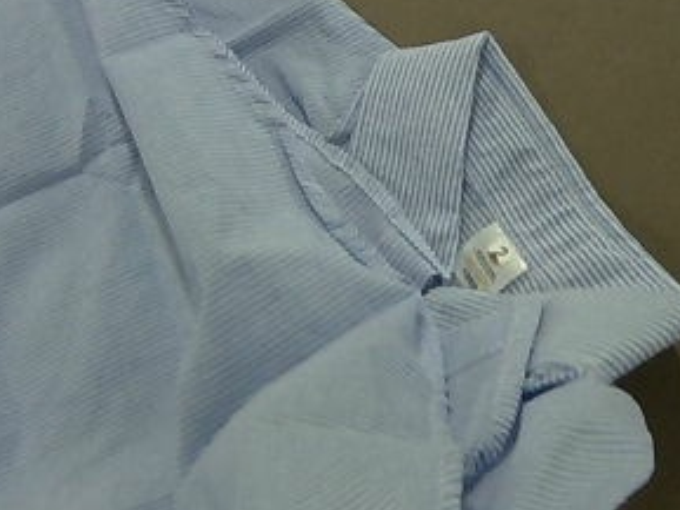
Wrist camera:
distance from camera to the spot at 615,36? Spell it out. four hundred ten millimetres
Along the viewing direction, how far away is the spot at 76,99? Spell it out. four hundred sixty-five millimetres
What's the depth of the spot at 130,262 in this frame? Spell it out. four hundred forty millimetres
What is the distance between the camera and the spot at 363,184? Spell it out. four hundred sixteen millimetres
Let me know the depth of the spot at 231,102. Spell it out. four hundred twenty-one millimetres
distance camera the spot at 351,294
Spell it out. three hundred sixty-six millimetres
